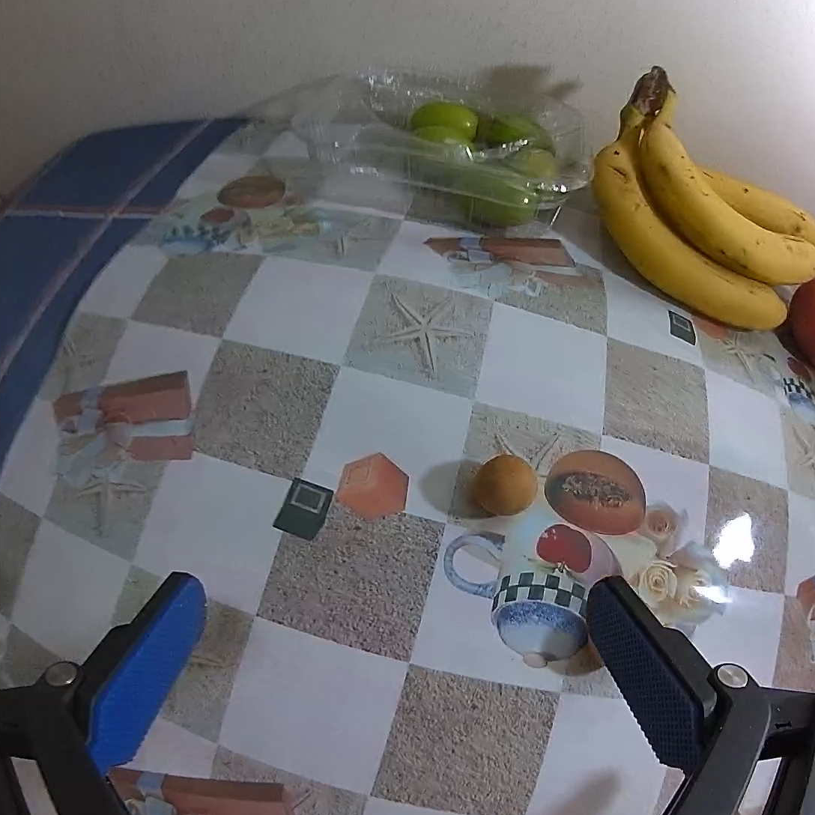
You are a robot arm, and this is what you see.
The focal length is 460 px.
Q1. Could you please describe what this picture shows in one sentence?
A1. An open gripper with blue pads is over a table with a checked, patterned cover, on which there are a small round brownish-orange object, a clear plastic container of green fruit, a bunch of bananas and part of a red object at the right edge.

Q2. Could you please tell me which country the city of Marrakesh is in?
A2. Morocco

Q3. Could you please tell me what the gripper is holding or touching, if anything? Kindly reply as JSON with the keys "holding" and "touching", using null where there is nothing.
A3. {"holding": null, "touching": null}

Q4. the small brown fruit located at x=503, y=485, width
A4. 2.7 cm

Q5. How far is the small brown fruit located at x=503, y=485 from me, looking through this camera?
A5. 18.0 cm

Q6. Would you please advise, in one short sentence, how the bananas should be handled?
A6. Please lift them gently by the stem end so that they don't bruise.

